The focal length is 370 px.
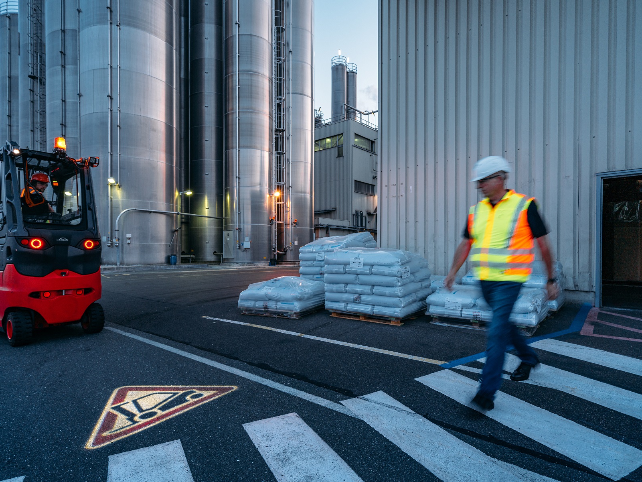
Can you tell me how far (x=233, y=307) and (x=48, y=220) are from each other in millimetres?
4024

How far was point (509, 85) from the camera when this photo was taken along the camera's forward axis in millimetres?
8999

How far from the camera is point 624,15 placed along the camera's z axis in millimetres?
7718

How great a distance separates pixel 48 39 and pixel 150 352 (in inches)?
1113

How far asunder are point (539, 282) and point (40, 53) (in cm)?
3691

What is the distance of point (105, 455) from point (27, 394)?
5.68 feet

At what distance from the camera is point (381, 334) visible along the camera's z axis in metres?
5.77

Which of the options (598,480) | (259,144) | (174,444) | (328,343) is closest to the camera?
(598,480)

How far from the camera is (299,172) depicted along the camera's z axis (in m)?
30.3

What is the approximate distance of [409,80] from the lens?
10593 millimetres

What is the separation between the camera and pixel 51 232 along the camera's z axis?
210 inches

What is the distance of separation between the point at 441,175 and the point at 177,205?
20385 millimetres

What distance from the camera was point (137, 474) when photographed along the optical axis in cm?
224

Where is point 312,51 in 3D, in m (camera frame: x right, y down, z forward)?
(-0.76, -16.02, 31.48)

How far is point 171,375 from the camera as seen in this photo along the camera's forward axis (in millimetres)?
4002

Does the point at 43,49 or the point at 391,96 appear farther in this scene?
the point at 43,49

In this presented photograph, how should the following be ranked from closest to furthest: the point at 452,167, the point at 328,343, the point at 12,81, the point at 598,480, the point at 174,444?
the point at 598,480 → the point at 174,444 → the point at 328,343 → the point at 452,167 → the point at 12,81

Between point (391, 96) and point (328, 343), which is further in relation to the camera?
point (391, 96)

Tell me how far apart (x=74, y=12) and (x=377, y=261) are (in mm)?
27486

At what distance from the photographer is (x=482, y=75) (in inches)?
369

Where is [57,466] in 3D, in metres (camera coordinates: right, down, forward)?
(-1.68, 1.44, 2.33)

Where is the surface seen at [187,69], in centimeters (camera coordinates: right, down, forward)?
(-1071, -1375, 2963)

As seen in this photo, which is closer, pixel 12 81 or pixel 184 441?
pixel 184 441
